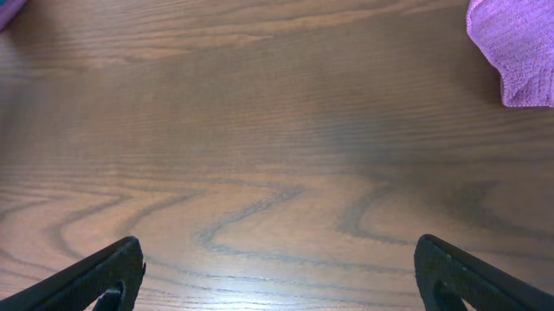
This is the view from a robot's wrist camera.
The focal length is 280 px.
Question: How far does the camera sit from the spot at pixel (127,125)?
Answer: 13.4 inches

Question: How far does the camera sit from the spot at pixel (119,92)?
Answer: 14.2 inches

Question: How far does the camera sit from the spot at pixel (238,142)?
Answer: 11.7 inches

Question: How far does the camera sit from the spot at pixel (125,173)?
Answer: 12.7 inches

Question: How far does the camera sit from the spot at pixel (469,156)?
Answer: 9.3 inches

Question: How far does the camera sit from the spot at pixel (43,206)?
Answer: 13.3 inches

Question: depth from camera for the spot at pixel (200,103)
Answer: 12.7 inches

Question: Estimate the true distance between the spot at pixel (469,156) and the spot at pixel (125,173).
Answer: 13.7 inches

